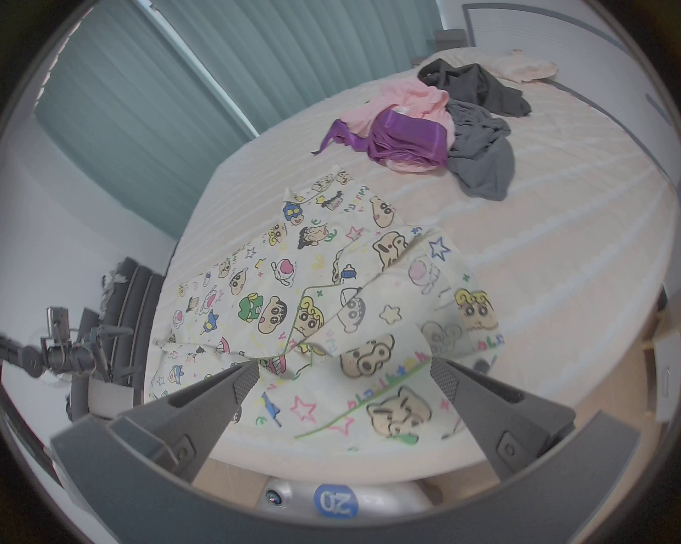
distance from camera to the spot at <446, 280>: 17.9 centimetres
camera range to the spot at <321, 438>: 13.8 centimetres
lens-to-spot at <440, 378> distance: 8.2 centimetres
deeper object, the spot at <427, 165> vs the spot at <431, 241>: the spot at <427, 165>
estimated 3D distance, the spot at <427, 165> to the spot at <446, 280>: 19.1 centimetres
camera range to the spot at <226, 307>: 29.4 centimetres
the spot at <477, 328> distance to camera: 13.9 centimetres
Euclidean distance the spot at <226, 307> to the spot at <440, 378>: 33.4 centimetres
